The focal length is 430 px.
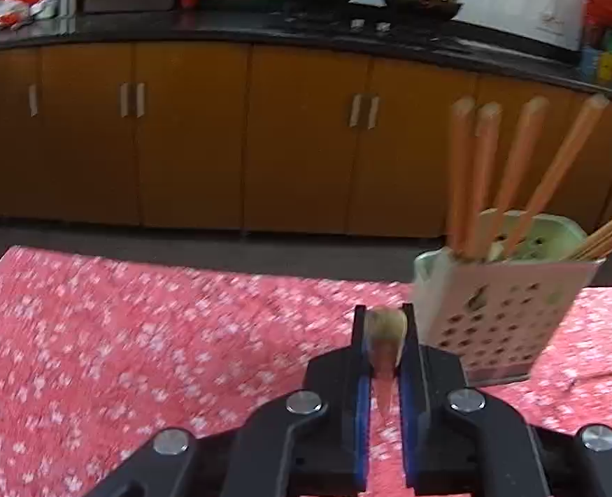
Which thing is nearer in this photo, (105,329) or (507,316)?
(507,316)

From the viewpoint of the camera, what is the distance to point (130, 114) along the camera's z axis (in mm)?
1276

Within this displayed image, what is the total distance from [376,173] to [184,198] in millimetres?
677

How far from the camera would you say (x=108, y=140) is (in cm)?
132.2

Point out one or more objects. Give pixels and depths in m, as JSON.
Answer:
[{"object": "red floral tablecloth", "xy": [105, 351], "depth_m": 0.340}, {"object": "cream perforated utensil holder", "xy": [497, 317], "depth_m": 0.291}]

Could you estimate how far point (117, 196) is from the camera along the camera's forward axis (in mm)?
1443

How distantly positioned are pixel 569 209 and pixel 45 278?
72.31 inches

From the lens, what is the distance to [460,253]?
247 mm

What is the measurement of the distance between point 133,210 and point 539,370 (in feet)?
4.705

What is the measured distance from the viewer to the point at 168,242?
1540 mm

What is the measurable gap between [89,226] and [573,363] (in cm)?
166.4

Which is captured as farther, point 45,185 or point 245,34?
point 45,185

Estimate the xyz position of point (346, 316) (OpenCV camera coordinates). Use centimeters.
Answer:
(3.8, 6.5, 40.8)

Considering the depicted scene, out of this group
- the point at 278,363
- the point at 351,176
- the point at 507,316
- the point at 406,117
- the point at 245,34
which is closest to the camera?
the point at 507,316

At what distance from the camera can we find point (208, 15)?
1414 millimetres

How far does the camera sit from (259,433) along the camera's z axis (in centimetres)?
7.2

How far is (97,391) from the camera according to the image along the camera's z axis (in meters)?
0.305

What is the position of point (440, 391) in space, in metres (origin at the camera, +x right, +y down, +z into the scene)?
(0.027, 0.030, 0.083)
